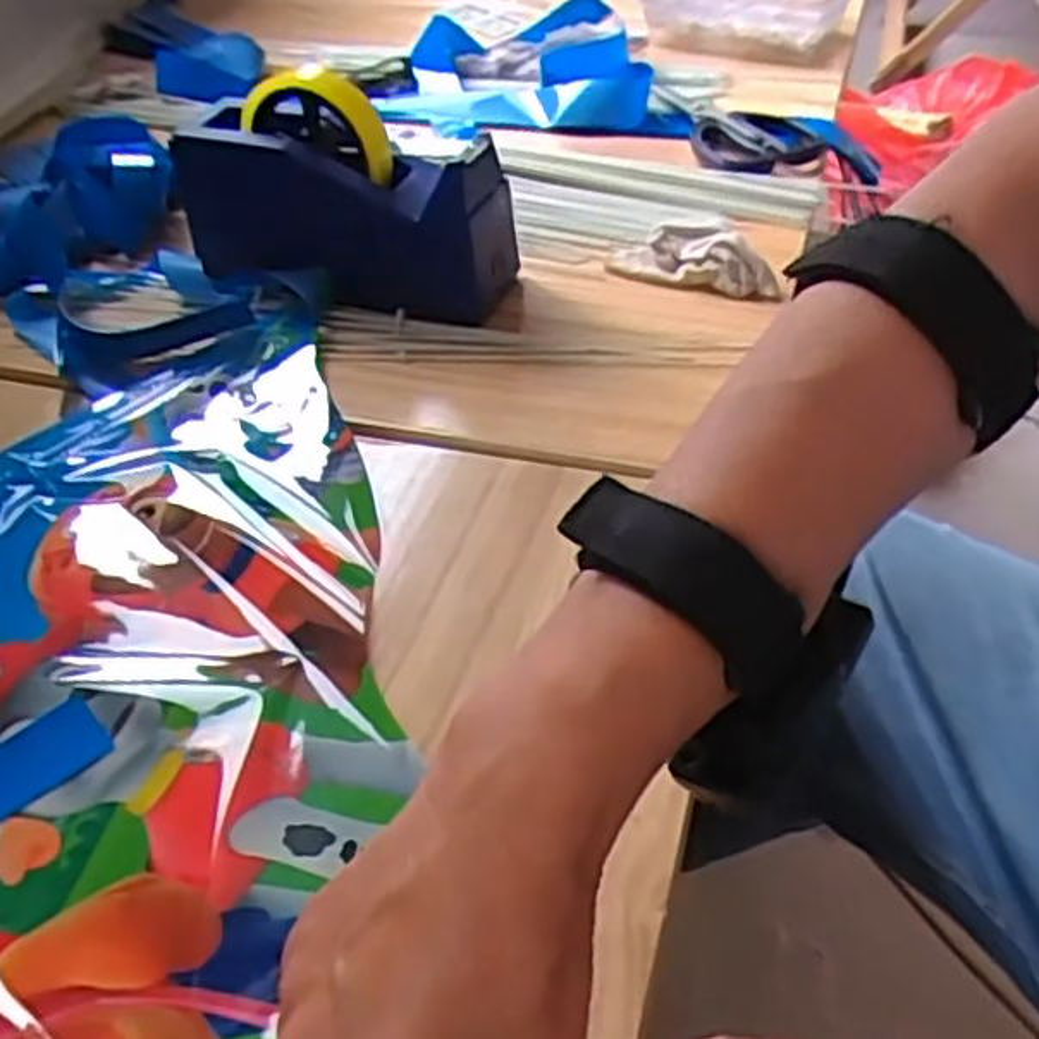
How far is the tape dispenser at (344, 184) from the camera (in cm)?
63.2
